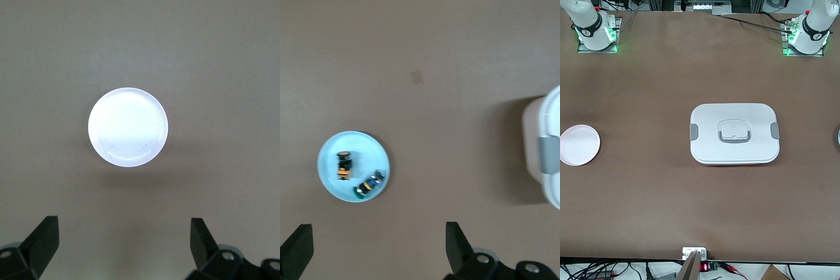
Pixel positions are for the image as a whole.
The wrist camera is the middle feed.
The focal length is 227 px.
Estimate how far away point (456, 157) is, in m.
0.56
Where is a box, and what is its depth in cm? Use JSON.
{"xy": [556, 158], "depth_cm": 38.6}
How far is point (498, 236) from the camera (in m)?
0.57
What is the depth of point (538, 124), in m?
0.40
